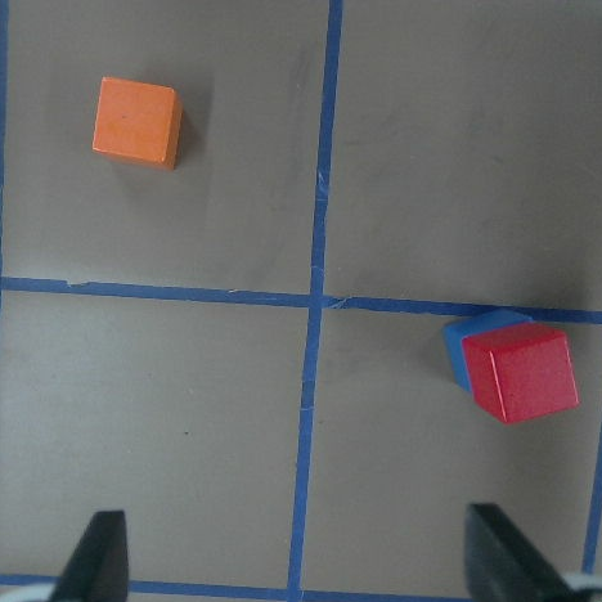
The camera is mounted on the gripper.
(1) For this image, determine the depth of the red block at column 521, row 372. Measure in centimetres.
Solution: roughly 36.7cm
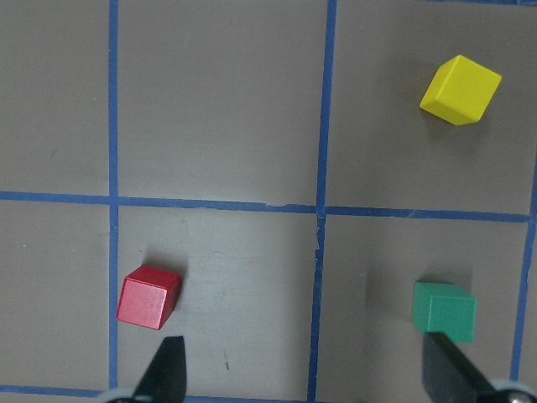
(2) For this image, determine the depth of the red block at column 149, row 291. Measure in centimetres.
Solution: roughly 40.9cm
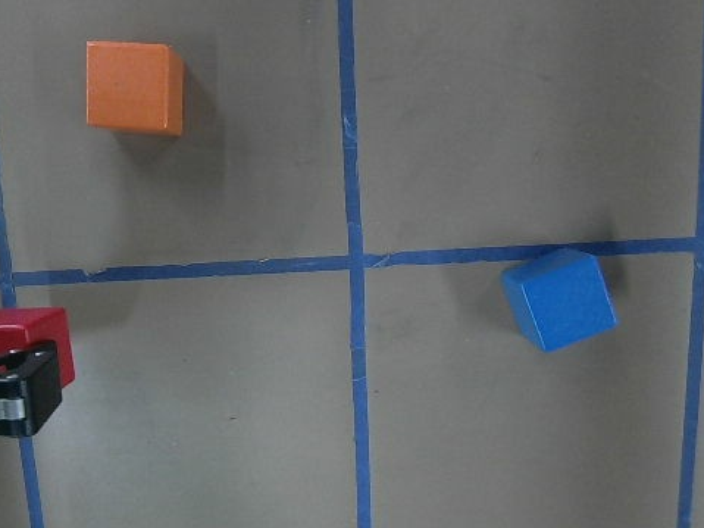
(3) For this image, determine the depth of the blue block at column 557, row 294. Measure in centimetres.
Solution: roughly 42.2cm
